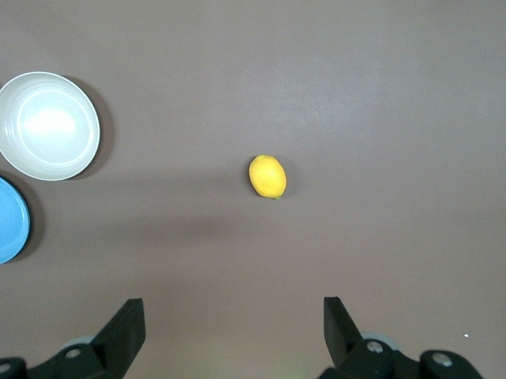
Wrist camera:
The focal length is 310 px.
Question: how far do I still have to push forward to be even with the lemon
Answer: About 38.4 cm along the axis.

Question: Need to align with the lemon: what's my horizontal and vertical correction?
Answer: 3.7 cm to the right and 3.9 cm up, roughly.

